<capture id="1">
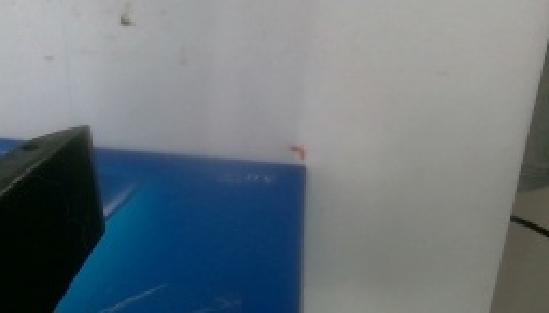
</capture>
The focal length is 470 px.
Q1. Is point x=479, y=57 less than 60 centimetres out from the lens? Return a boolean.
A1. True

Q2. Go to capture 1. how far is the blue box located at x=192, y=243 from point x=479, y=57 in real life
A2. About 20.1 centimetres, straight-line.

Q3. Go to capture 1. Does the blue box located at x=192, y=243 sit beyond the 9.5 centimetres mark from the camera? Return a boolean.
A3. True

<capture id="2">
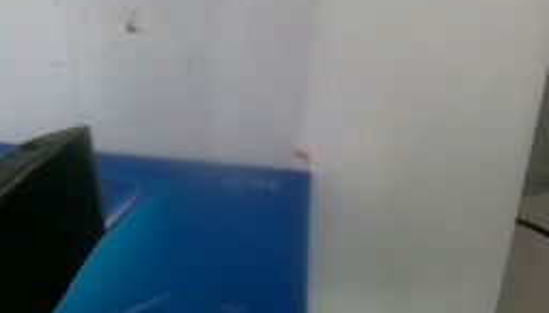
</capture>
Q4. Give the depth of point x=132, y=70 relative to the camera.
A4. I'd say 30.0 centimetres.

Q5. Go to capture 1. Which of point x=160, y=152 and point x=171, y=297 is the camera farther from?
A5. Point x=160, y=152 is the more distant one.

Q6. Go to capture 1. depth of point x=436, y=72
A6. Depth: 28.5 centimetres.

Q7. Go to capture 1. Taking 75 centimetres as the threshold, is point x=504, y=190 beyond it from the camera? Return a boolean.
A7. False

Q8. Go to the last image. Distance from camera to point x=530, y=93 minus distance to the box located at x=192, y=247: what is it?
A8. That's about 6.6 centimetres.

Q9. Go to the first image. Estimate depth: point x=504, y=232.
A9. I'd say 32.0 centimetres.

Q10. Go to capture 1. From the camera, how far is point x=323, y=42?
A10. Point x=323, y=42 sits about 28.3 centimetres away.

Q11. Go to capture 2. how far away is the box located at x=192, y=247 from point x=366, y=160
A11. They're about 13.9 centimetres apart.

